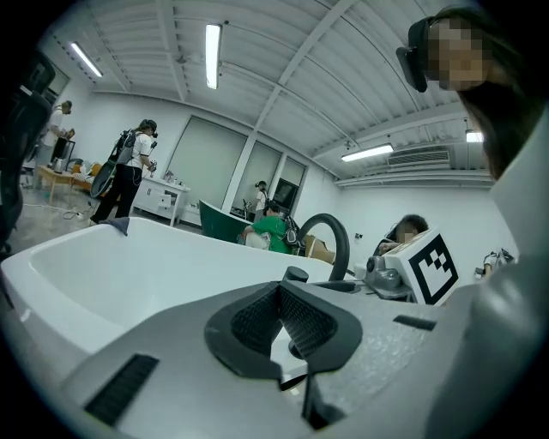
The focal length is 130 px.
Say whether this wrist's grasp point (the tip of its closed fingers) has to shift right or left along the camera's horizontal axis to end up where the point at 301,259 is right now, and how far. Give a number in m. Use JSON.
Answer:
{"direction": "right", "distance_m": 0.195}

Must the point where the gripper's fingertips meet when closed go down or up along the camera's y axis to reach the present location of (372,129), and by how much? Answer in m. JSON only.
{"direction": "up", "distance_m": 1.672}

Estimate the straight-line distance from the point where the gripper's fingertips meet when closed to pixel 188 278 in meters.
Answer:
0.740

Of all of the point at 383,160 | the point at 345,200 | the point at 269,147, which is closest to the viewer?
the point at 383,160

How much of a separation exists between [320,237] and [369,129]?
10.664 feet

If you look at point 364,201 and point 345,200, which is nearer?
point 364,201

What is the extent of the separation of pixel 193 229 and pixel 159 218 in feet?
2.650

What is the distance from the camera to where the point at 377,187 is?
10.112ft

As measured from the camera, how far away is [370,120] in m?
1.636

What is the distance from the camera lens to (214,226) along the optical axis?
2302 mm

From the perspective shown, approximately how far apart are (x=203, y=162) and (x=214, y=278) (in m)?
3.022

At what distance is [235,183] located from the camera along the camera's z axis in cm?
297.4

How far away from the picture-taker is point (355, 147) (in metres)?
2.387

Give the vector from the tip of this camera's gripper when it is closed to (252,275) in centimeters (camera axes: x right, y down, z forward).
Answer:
(-16.1, 30.4, 65.4)

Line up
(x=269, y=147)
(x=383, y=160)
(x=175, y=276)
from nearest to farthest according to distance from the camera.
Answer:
(x=175, y=276) < (x=383, y=160) < (x=269, y=147)

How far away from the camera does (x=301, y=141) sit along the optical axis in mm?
3078

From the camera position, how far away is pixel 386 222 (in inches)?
105.15

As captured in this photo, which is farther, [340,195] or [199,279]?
[340,195]

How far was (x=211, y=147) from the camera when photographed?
273.3 centimetres

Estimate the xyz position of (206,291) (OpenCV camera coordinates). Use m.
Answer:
(-0.405, 0.415, 0.630)

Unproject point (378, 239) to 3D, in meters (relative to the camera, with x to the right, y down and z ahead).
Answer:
(2.560, 0.525, 2.749)

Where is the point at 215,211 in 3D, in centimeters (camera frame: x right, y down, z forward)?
(-110.6, -13.6, 220.0)

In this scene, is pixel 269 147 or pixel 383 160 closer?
pixel 383 160

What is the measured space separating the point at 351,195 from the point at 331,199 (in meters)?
0.663

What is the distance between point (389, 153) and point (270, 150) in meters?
2.923

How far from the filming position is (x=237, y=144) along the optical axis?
9.705 feet

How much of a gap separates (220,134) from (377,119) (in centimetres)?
338.7
